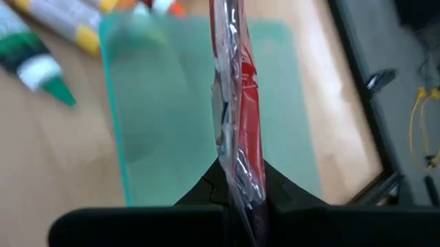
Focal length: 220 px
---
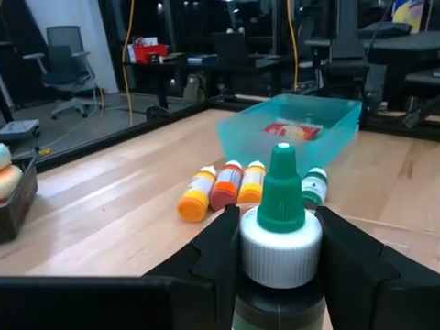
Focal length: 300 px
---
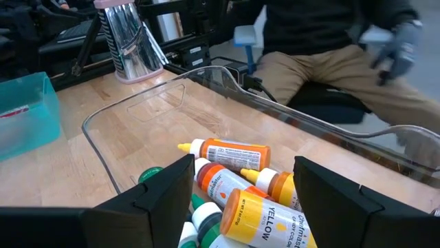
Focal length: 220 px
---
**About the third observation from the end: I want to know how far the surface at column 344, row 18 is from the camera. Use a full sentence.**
The camera sees the surface at column 344, row 18 at a depth of 38.4cm.

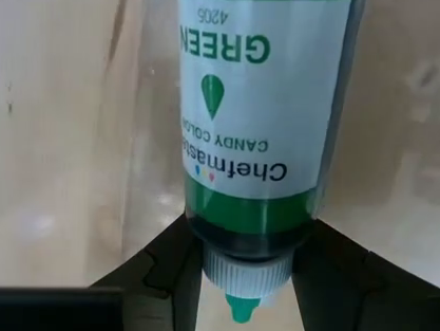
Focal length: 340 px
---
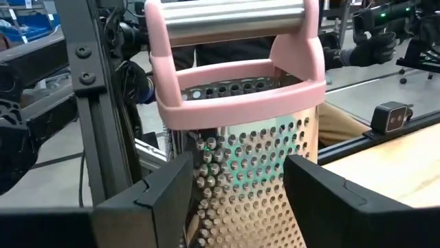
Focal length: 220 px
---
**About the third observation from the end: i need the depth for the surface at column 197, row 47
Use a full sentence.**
The surface at column 197, row 47 sits 85.6cm from the camera.

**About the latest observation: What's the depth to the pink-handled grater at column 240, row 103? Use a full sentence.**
As far as I can tell, the pink-handled grater at column 240, row 103 is 12.8cm from the camera.

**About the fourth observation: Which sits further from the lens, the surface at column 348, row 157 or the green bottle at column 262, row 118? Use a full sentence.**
Out of the green bottle at column 262, row 118 and the surface at column 348, row 157, the one further from the camera is the surface at column 348, row 157.

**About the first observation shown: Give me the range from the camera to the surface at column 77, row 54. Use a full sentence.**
The image puts the surface at column 77, row 54 at a depth of 20.4cm.

